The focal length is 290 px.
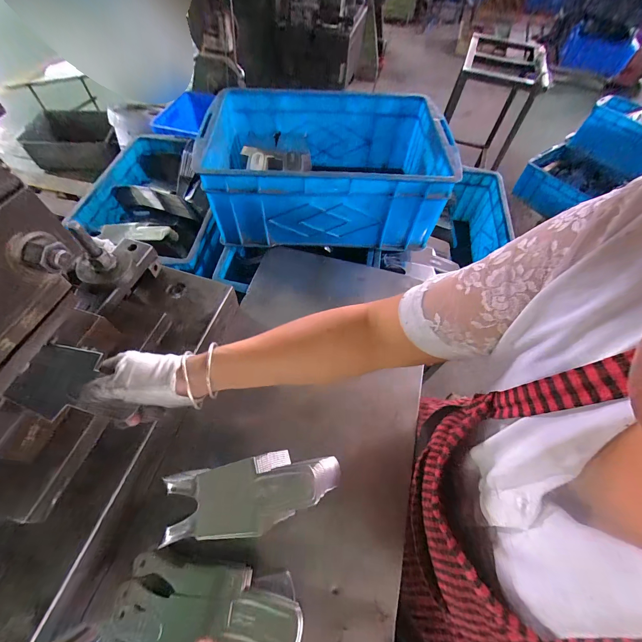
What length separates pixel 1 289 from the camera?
0.22m

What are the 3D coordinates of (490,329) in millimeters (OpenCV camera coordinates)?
(134, 7, 231)

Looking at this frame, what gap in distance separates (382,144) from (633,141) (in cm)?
131.9

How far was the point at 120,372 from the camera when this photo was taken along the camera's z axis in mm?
283

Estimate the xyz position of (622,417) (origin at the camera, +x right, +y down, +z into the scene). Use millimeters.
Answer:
(162, 51, 157)

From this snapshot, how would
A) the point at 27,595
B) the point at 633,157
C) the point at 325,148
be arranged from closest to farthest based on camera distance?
1. the point at 27,595
2. the point at 325,148
3. the point at 633,157

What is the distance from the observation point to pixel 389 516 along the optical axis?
39.9cm

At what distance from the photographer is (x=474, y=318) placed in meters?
0.23

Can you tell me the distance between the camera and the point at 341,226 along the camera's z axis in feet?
1.90

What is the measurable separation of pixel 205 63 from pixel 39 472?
1.61 meters

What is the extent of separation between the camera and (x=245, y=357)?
0.31 meters

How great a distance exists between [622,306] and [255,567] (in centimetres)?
44.4

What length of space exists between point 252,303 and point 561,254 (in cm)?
45.9

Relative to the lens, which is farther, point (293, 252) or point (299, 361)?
point (293, 252)

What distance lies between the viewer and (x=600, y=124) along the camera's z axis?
1.26 m

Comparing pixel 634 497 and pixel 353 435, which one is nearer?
pixel 634 497

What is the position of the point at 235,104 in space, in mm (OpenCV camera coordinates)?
(-185, -467, 634)

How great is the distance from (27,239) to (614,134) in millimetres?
1944

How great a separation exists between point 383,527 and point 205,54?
174.5 cm

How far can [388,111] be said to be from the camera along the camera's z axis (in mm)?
656

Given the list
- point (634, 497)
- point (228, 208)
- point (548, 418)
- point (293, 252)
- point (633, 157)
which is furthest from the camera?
point (633, 157)

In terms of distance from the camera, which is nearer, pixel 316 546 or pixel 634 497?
pixel 634 497

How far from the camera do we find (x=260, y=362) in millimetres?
311
